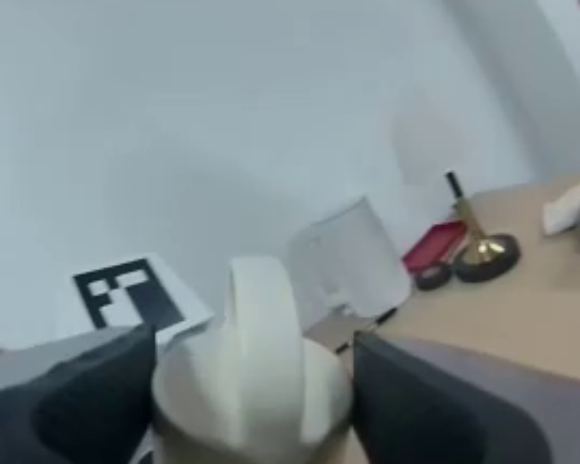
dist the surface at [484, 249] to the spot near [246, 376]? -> They're about 598 millimetres apart.
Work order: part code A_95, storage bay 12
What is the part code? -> A_95
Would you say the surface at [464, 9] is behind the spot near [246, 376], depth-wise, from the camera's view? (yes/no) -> Yes.
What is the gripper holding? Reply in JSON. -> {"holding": "white rounded object with a raised strip like a handle"}
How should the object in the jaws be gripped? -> Gently but firmly, keeping it level
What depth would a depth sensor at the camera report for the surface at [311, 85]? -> 743 millimetres from the camera.
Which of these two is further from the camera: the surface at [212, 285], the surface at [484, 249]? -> The surface at [212, 285] lies farther out.
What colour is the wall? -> Pale blue-grey
